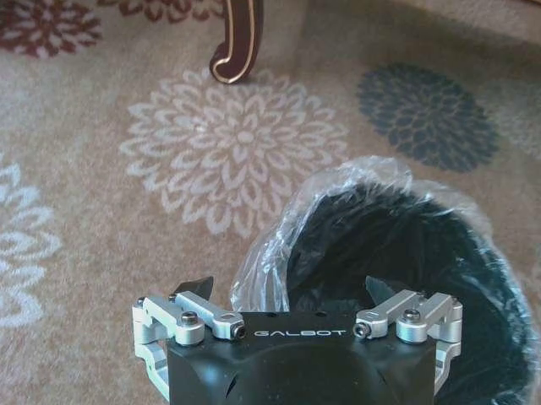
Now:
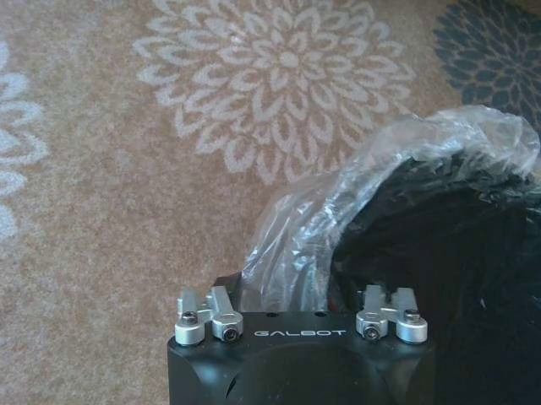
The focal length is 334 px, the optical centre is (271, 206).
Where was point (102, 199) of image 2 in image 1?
[111, 274]
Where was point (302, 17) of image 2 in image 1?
[250, 103]
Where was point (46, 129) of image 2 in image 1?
[57, 226]
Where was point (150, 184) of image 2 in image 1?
[149, 255]
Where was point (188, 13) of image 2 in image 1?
[159, 115]
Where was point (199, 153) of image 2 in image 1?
[185, 222]
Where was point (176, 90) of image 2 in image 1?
[159, 176]
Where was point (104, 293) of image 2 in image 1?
[124, 353]
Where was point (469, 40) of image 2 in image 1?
[385, 97]
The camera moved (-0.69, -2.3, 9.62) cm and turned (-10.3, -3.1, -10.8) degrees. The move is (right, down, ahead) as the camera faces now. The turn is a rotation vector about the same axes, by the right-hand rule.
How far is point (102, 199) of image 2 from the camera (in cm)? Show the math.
In image 1: (111, 274)
Lens distortion: small
Corrected for the turn = (111, 274) rotated by (10.3, 3.1, 10.8) degrees = (130, 184)
Shift in x = 130 − 102 = 28 px
Pixels from centre = 130 − 271 = -141 px
Depth = (focal length × move right − pixels from centre × move ahead) ÷ shift = (334 × (-0.69) − (-141) × 9.62) ÷ 28 = (-230.46 − (-1356.42)) ÷ 28 = 1125.96 ÷ 28 = 40.2 cm
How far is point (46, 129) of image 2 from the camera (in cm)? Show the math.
In image 1: (57, 226)
Lens distortion: small
Corrected for the turn = (57, 226) rotated by (10.3, 3.1, 10.8) degrees = (84, 128)
Shift in x = 84 − 46 = 38 px
Pixels from centre = 84 − 271 = -187 px
Depth = (focal length × move right − pixels from centre × move ahead) ÷ shift = (334 × (-0.69) − (-187) × 9.62) ÷ 38 = (-230.46 − (-1798.94)) ÷ 38 = 1568.48 ÷ 38 = 41.3 cm
